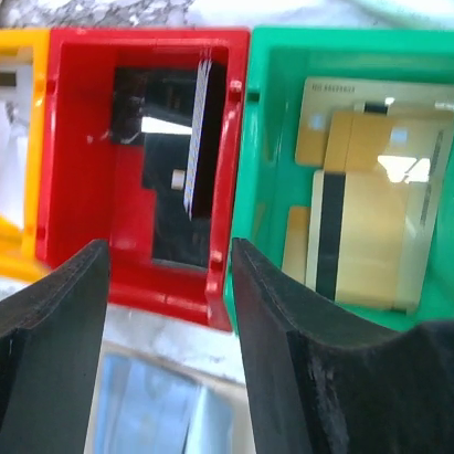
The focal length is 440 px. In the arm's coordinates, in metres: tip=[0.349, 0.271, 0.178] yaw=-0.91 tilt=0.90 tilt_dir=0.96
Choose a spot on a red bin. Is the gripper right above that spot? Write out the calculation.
Red bin: at (93, 194)
Spot straight below the gripper: (229, 224)
Error right in the image ~ -0.109 m
Error up in the image ~ 0.014 m
Image right, in the arm's axes = (cos(yaw), sin(yaw)) = (cos(-0.91), sin(-0.91)) = (0.614, -0.790)
Image up, in the arm's axes = (-sin(yaw), cos(yaw)) = (0.790, 0.614)
Move = error right * image right + error up * image up = -0.109 * (0.614, -0.790) + 0.014 * (0.790, 0.614) = (-0.056, 0.095) m
Goal = tip + move = (0.349, 0.271) + (-0.056, 0.095) = (0.293, 0.366) m
Length of the move = sqrt((-0.056)**2 + 0.095**2) = 0.110 m
Lined up (within 0.02 m)? 0.110 >= 0.02, so no
